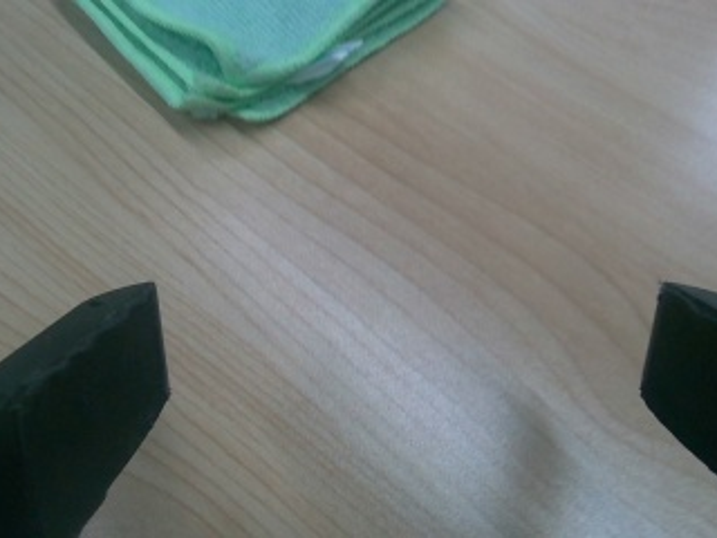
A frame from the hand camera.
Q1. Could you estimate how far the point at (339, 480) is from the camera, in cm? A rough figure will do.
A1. 12 cm.

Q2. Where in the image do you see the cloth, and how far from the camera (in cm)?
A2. (256, 50), 16 cm

